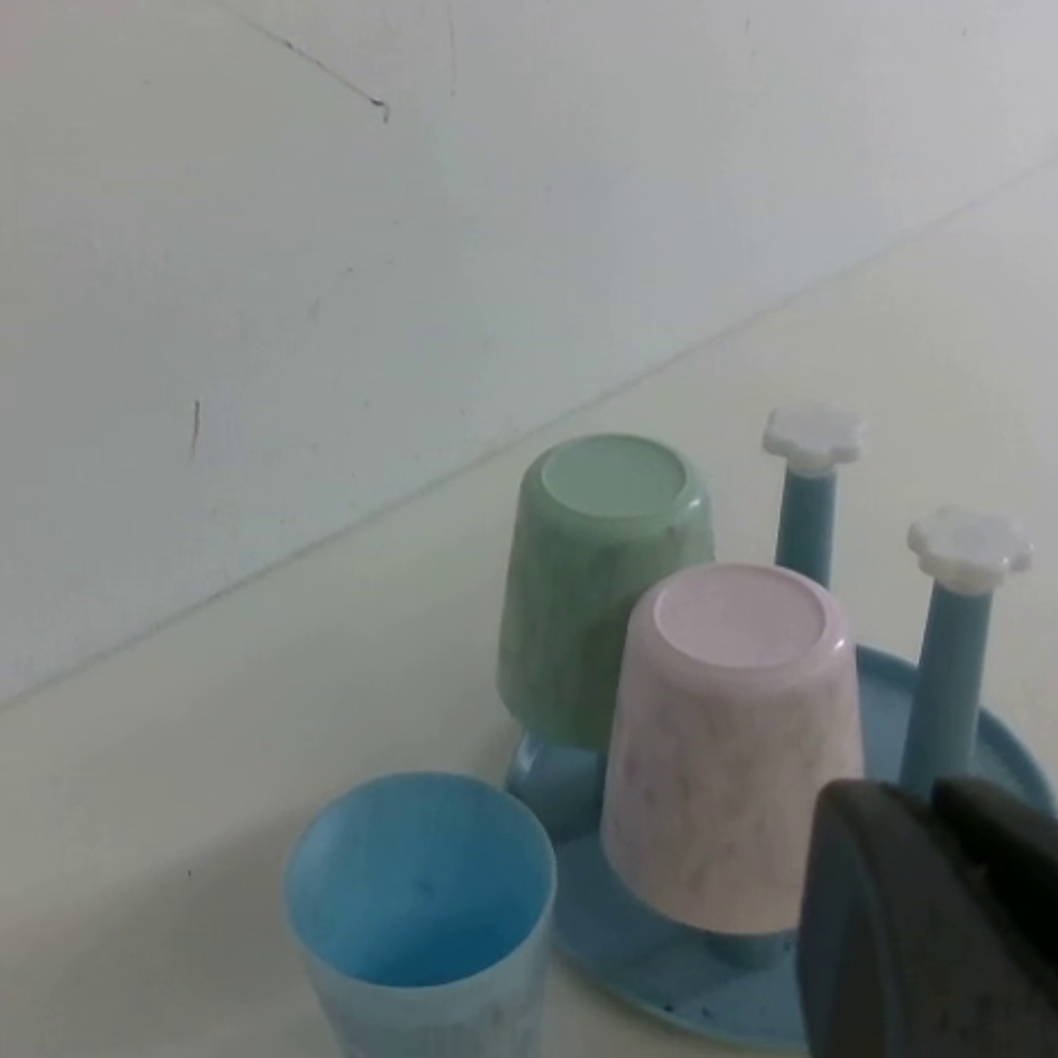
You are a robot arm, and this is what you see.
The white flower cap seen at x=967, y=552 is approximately 3.0cm in width.
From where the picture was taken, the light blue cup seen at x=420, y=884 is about 44.2cm away.
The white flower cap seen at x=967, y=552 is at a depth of 38.8cm.
